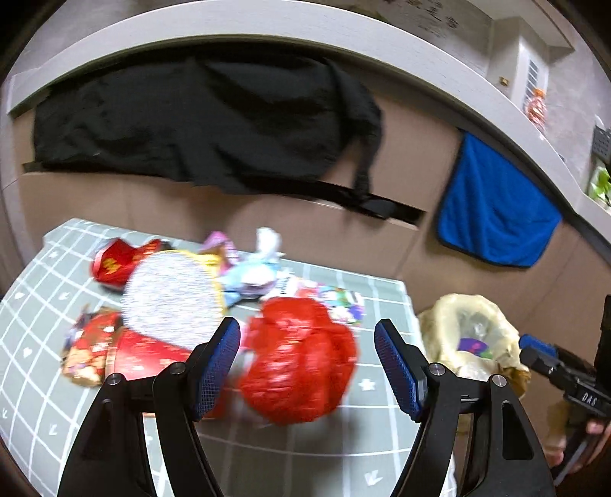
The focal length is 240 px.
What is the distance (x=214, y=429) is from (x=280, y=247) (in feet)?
0.80

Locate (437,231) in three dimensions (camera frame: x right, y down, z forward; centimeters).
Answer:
(18.6, -3.8, 29.3)

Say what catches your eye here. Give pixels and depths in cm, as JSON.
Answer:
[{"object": "checked tablecloth", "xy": [343, 450], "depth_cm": 14.6}, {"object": "pale blue wrapper", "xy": [248, 275], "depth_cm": 22.2}, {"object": "crumpled red wrapper", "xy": [302, 359], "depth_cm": 15.3}, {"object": "lined trash bin", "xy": [469, 332], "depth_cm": 36.0}, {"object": "red packet", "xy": [114, 263], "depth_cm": 20.2}, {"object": "printed sheet", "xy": [336, 302], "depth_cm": 25.3}]

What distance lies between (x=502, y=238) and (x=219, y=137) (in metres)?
0.45

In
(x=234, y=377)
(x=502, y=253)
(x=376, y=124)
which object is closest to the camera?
(x=234, y=377)

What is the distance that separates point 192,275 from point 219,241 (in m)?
0.06

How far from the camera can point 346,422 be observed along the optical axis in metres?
0.17

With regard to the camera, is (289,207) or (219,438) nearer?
(219,438)

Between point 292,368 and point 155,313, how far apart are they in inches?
5.07

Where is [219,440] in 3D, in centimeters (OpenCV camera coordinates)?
(-6.7, 14.3, 13.3)

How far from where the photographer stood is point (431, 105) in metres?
0.21

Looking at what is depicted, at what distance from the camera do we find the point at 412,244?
322mm

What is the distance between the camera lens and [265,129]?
0.751 feet

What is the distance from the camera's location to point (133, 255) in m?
0.20

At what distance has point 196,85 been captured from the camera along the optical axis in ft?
0.61

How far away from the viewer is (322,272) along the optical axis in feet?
1.07

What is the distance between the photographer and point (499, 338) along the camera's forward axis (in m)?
0.31

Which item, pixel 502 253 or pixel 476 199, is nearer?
pixel 476 199
